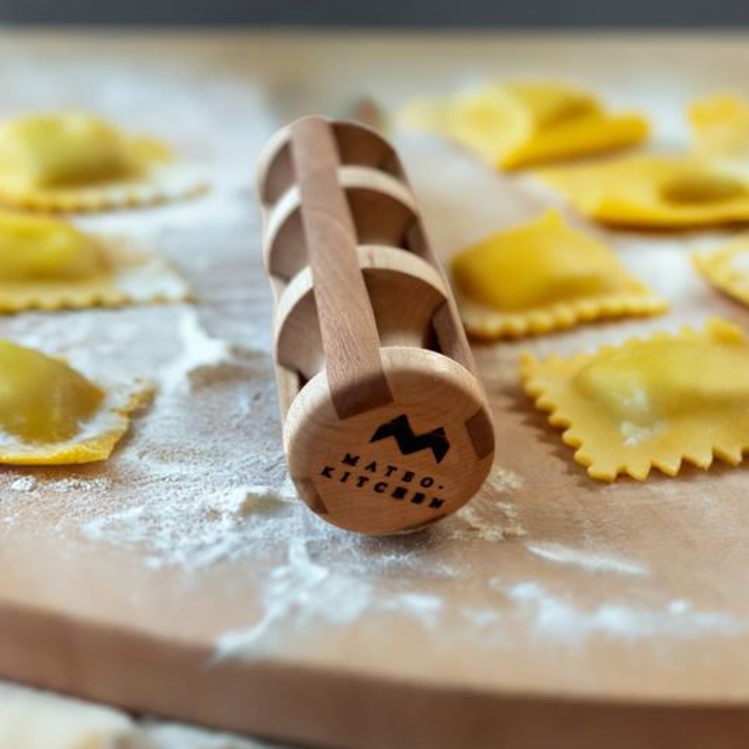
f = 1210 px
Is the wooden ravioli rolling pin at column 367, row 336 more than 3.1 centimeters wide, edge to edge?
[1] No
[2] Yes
[2]
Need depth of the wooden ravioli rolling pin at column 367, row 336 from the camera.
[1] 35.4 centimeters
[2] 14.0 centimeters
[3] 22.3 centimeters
[1]
